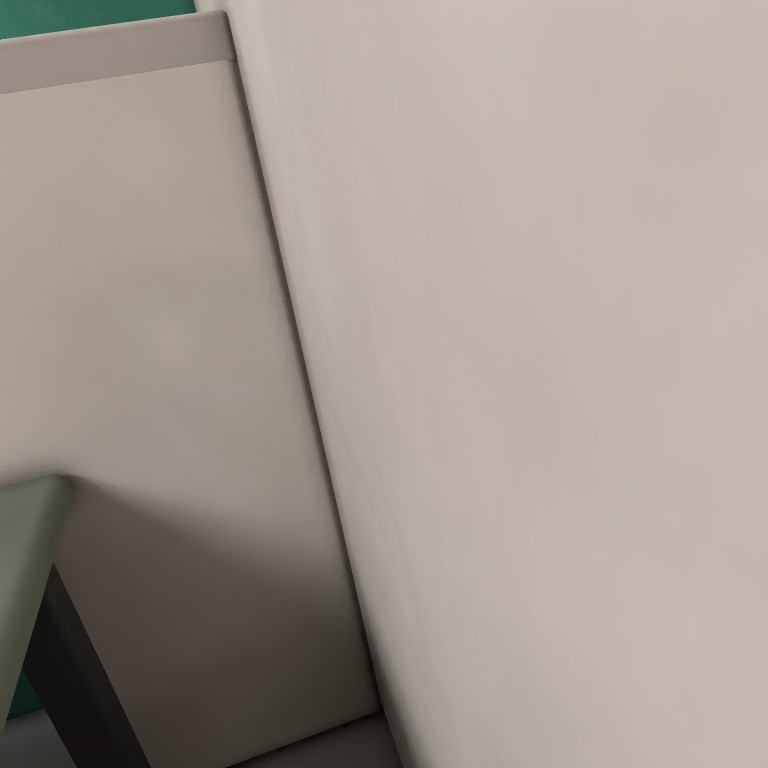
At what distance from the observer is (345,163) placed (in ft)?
1.199

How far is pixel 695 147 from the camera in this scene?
0.109m

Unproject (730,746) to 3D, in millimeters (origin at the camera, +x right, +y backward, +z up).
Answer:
(79, -145, -83)

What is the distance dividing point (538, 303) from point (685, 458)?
0.063m

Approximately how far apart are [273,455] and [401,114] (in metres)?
0.781

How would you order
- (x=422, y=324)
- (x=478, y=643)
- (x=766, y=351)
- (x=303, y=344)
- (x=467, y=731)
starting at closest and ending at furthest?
(x=766, y=351)
(x=422, y=324)
(x=478, y=643)
(x=467, y=731)
(x=303, y=344)

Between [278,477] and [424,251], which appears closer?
[424,251]

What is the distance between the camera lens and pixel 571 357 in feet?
0.557

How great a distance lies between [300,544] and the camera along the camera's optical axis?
1.055m

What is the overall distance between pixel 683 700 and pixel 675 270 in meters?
0.110

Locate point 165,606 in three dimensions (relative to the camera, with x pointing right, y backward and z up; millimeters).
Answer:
(-353, -1025, -359)

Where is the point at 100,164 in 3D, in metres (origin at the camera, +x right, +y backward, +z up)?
(-0.343, -0.770, 0.266)

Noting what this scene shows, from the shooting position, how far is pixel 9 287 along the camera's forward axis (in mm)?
791

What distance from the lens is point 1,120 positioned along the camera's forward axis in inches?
28.57

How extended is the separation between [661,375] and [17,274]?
33.15 inches

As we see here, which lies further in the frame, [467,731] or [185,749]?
[185,749]

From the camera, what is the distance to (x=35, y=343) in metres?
0.824

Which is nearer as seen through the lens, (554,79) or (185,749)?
(554,79)

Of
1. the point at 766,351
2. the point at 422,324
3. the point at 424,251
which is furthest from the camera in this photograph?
the point at 422,324

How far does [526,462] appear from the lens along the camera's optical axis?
8.61 inches

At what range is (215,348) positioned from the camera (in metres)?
0.893

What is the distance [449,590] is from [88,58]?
0.711 meters

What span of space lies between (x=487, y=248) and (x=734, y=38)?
0.361ft
